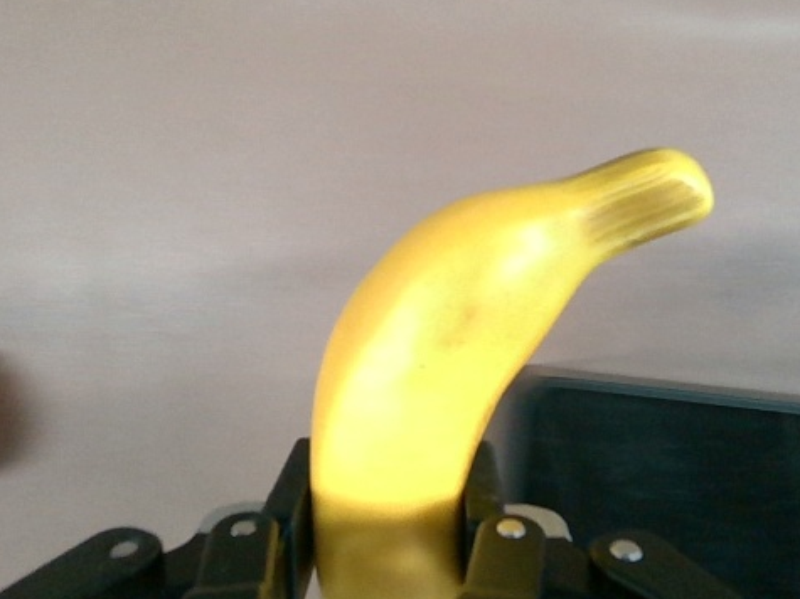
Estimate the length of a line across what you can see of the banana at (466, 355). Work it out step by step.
True size ~ 10.7 cm
Endpoints: (322, 588), (580, 174)
Apparent size = sqrt((580 - 322)**2 + (588 - 174)**2) = 488 px
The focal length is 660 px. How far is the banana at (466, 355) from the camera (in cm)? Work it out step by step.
Distance from the camera = focal length * true size / apparent size = 660 * 10.7 / 488 = 14.5 cm
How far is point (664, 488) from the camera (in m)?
0.342
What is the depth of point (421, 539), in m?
0.137
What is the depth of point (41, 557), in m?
0.347
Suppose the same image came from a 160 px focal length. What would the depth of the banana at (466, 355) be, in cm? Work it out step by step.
Distance from the camera = focal length * true size / apparent size = 160 * 10.7 / 488 = 3.5 cm
